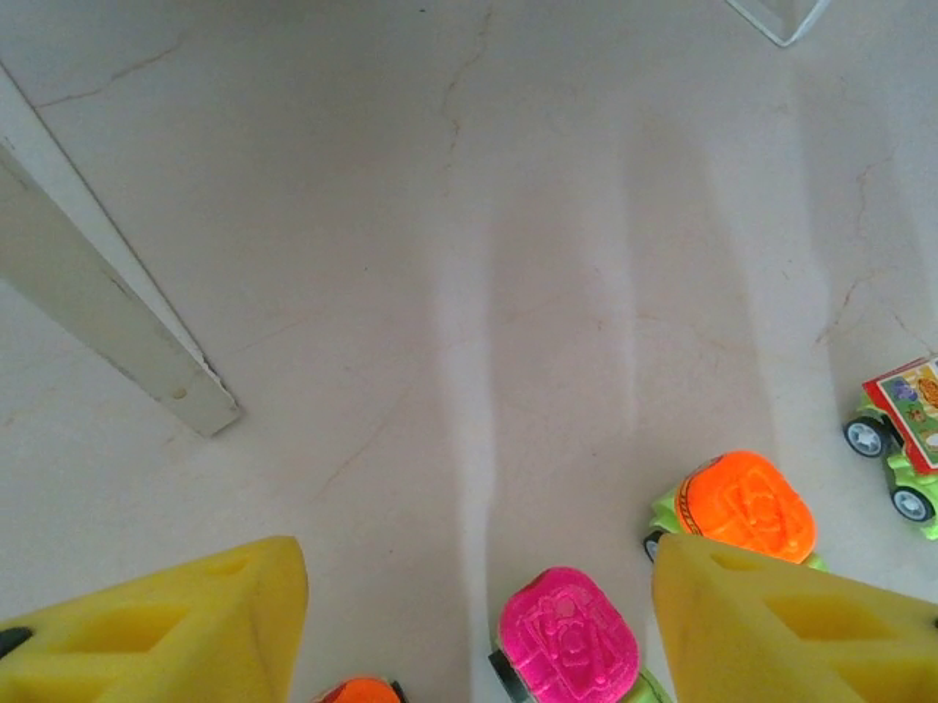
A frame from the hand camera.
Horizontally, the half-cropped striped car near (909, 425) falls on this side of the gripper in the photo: right
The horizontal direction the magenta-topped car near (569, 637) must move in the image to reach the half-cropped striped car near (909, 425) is right.
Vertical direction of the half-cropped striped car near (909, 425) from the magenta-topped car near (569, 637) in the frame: up
